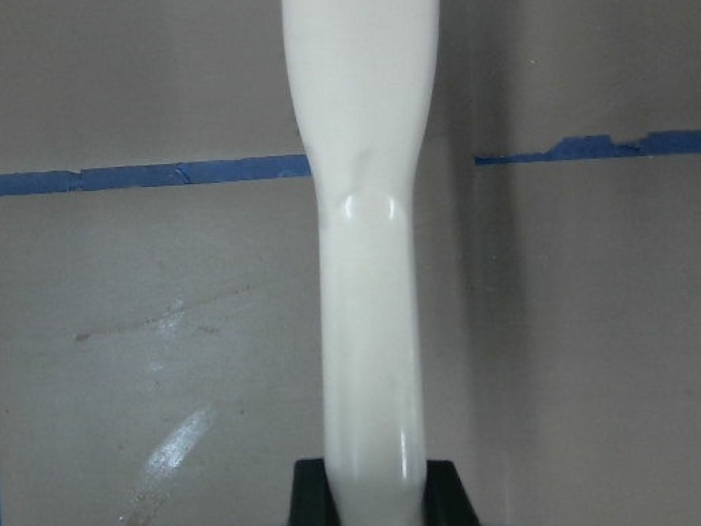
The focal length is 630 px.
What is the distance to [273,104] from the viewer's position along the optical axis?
0.286 metres

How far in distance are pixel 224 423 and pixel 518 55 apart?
214 mm

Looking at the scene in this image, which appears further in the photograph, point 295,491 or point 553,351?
point 553,351

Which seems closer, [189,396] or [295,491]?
[295,491]

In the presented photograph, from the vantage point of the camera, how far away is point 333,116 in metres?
0.146

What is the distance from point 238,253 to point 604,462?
0.628 feet

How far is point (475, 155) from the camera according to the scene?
28.4 centimetres

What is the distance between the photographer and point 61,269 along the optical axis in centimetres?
29.1

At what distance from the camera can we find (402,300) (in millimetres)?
144

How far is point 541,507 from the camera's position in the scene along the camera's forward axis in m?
0.286

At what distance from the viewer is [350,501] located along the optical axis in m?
0.137

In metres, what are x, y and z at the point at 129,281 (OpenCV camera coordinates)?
(-0.103, 0.009, 0.290)

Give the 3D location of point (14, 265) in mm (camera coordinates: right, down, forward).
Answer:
(-160, 1, 291)

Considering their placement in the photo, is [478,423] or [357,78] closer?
[357,78]

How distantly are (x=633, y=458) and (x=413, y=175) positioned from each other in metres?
0.206

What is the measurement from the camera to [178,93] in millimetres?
287

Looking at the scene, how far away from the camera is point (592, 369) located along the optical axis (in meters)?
0.284

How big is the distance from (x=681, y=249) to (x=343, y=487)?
0.702 ft

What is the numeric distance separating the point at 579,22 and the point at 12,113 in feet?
0.860

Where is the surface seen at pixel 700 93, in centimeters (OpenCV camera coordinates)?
(15.3, -7.4, 28.1)

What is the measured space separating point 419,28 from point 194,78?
170 millimetres
